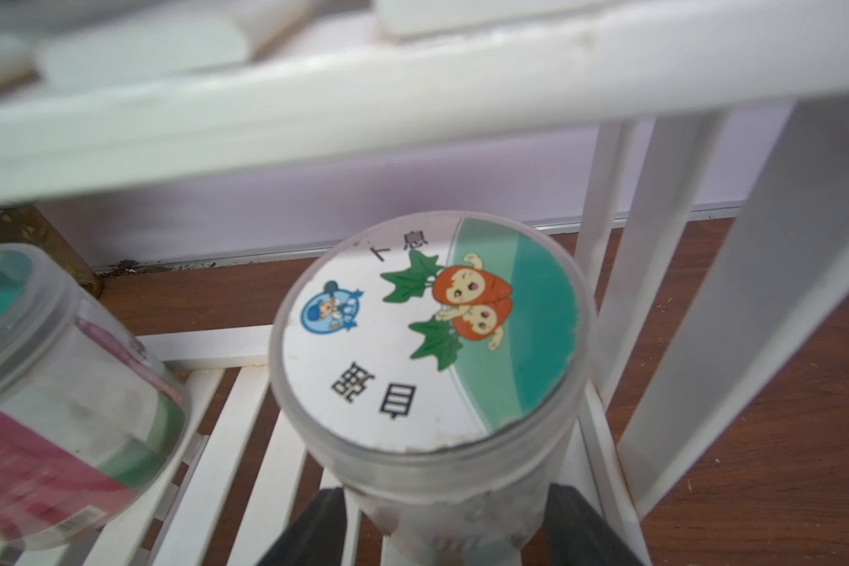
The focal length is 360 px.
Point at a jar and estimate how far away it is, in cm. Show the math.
Pixel: (44, 411)
Opposite edges: (45, 255), (45, 547)
Size in pixels = 547 - 255 = 292 px
Actual size ≈ 11.2 cm
Distance from the camera = focal length × actual size / size in pixels = 360 × 11.2 / 292 = 13.8 cm
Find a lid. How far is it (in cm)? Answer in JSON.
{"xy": [433, 328], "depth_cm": 8.4}
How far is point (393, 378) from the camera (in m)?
0.078
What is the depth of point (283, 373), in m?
0.081
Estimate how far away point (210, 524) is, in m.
0.160
